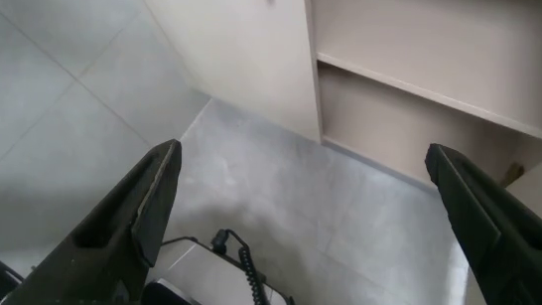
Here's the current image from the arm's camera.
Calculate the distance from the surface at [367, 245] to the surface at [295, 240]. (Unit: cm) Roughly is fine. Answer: Around 19 cm.
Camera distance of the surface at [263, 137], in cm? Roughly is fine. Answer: Around 103 cm.
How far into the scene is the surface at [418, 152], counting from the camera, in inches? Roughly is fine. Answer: Around 31 in.
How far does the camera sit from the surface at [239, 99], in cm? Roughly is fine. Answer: Around 79 cm.
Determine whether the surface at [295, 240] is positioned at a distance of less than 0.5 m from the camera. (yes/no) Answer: No.
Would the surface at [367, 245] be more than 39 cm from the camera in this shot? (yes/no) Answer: Yes.
